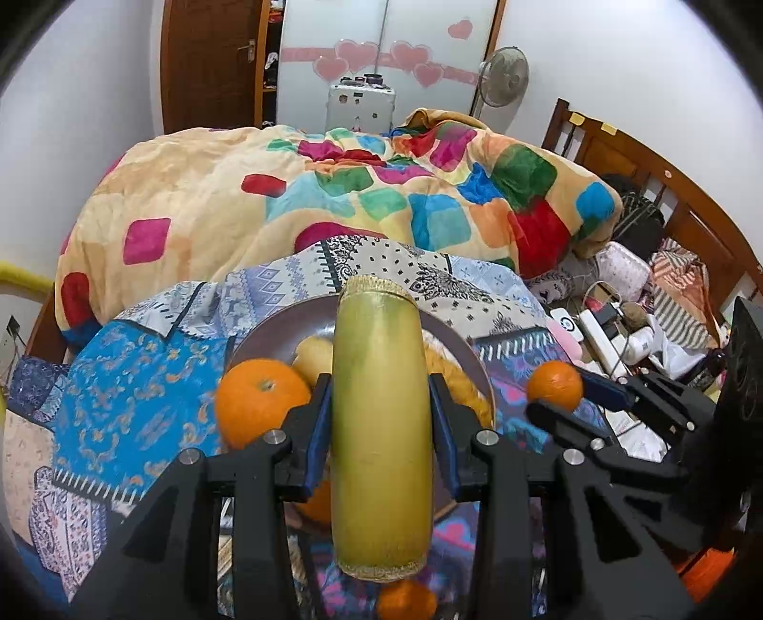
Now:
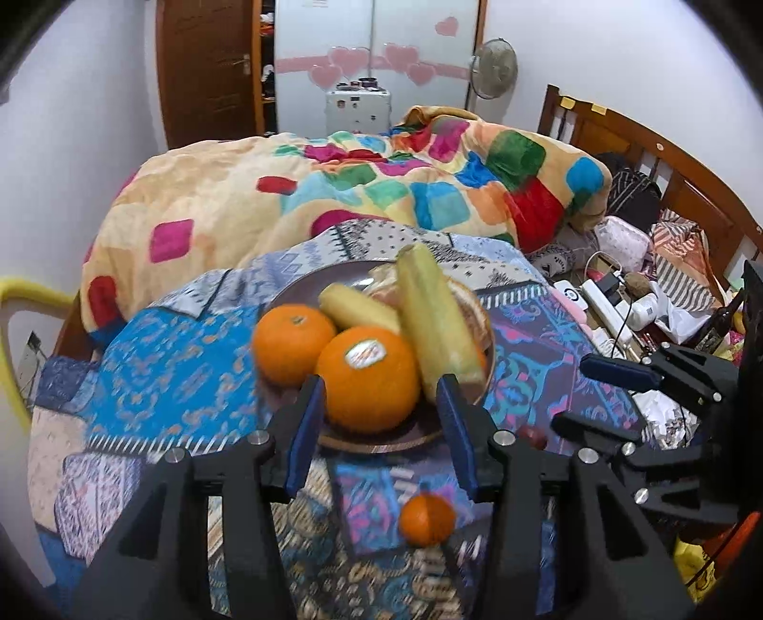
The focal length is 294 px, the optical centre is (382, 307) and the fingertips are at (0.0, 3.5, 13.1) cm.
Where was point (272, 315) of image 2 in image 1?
[238, 373]
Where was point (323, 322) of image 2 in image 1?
[295, 384]
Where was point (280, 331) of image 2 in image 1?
[245, 400]
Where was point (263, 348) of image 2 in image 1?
[226, 416]
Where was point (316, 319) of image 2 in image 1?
[286, 383]
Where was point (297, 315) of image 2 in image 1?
[266, 379]
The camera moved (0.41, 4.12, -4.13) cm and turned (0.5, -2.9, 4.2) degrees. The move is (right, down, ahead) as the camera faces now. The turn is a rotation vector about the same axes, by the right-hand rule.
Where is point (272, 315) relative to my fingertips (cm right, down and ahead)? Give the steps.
Same point in image 1: (238, 373)
Lens distortion: too large to triangulate
Estimated depth: about 19.7 cm
Right of the camera: about -7.7 cm
Down from the camera: about 0.5 cm
From the fingertips = (right, down, depth) - fingertips = (-7.7, 0.5, 19.7) - (0.0, 3.5, 13.1) = (-7.7, -3.0, 6.6) cm
Between the fingers? no
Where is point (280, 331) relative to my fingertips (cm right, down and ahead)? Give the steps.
Same point in image 1: (245, 400)
Lens distortion: too large to triangulate
Estimated depth: about 18.8 cm
Right of the camera: about -6.8 cm
Down from the camera: about 1.6 cm
From the fingertips = (right, down, depth) - fingertips = (-6.8, 1.6, 18.8) - (0.0, 3.5, 13.1) = (-6.8, -1.9, 5.7) cm
Between the fingers? no
